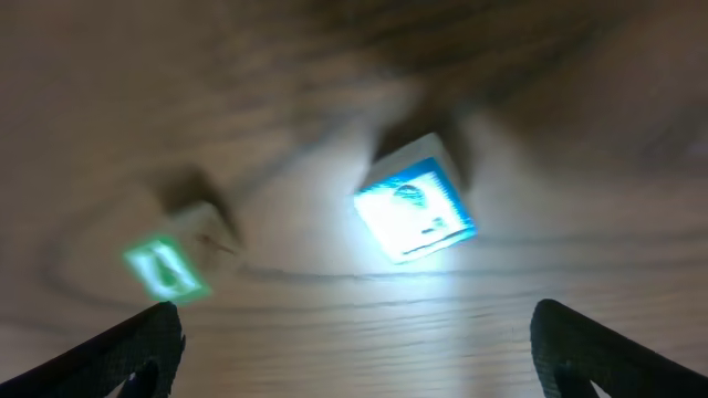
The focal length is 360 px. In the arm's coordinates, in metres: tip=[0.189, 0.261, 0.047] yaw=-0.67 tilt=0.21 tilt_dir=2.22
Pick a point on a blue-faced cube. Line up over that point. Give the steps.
Blue-faced cube: pixel (415, 210)
Where the gripper would land: (381, 228)
Offset right in the picture ≈ 0.014 m
Offset up in the picture ≈ 0.023 m
Picture right, in the arm's axes = (cos(yaw), sin(yaw)) = (cos(-0.67), sin(-0.67)) = (0.784, -0.621)
Picture up, in the arm's axes = (-sin(yaw), cos(yaw)) = (0.621, 0.784)
Move = offset right × picture right + offset up × picture up = 0.014 × (0.784, -0.621) + 0.023 × (0.621, 0.784) = (0.025, 0.009) m
Target = tip + move = (0.189, 0.261) + (0.025, 0.009) = (0.214, 0.270) m
Length of the move = √(0.025² + 0.009²) = 0.027 m
Lined up before moving (within 0.02 m)? 0.027 ≥ 0.02, so no
